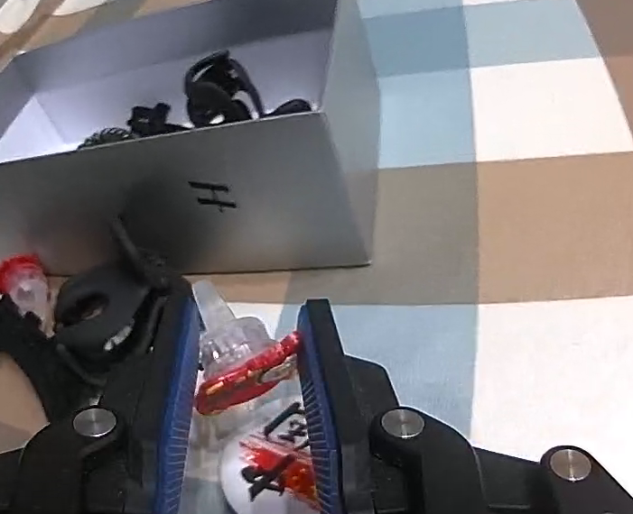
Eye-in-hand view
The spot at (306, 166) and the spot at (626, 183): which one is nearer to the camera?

the spot at (306, 166)

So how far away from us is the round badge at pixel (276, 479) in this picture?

14.0 centimeters

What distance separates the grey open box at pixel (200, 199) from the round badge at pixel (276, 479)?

8.6 centimeters

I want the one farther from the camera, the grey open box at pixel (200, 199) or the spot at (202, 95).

the spot at (202, 95)

